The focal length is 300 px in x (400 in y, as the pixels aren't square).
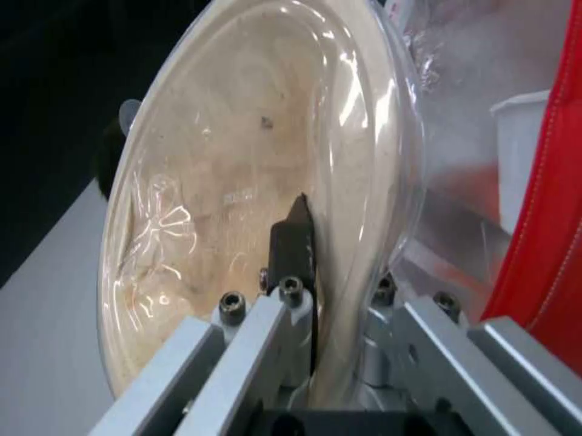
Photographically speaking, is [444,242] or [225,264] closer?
[225,264]

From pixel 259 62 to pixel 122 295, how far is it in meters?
0.134

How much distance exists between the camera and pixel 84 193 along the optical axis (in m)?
3.065

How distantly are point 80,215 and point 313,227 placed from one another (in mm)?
3524

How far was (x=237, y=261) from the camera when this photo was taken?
182 millimetres

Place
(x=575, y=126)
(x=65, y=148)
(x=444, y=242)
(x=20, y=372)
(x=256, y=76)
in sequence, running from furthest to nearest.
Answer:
(x=65, y=148), (x=20, y=372), (x=444, y=242), (x=256, y=76), (x=575, y=126)

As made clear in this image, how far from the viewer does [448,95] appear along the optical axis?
0.389 m

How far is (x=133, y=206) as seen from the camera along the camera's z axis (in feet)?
0.643

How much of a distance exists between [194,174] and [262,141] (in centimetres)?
5.2

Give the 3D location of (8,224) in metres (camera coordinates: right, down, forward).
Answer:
(-2.472, 0.016, 2.534)

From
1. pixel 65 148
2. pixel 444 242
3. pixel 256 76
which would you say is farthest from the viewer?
pixel 65 148

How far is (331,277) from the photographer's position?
4.69 inches

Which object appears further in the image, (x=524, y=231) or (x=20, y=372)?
(x=20, y=372)

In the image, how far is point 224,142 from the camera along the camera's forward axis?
7.41 inches

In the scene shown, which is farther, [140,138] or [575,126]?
[140,138]

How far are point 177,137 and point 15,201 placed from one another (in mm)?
3342

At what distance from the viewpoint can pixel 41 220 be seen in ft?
9.068

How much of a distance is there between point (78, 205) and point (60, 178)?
9.90 inches

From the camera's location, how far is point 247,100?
6.88 inches

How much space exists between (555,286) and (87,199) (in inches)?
144.83

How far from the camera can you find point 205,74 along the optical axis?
0.593ft

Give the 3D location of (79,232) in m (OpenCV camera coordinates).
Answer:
(-2.079, 0.081, 2.848)

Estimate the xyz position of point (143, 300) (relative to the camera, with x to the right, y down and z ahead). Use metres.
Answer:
(-0.089, 0.036, 0.178)
